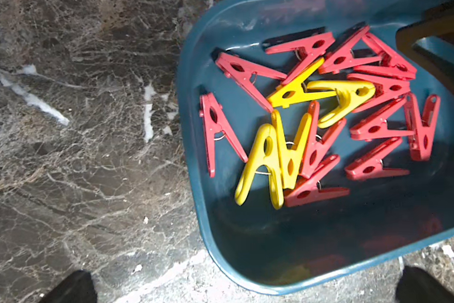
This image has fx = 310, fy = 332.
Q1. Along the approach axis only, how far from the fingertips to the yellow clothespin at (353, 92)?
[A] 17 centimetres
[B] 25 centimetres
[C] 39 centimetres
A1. A

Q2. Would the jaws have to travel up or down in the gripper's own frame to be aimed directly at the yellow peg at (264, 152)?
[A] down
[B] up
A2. A

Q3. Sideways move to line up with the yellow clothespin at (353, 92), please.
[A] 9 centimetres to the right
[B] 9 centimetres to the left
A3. A

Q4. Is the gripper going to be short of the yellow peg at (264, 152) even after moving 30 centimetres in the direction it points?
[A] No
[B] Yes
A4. A

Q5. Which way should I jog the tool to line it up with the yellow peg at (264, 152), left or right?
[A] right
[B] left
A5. A

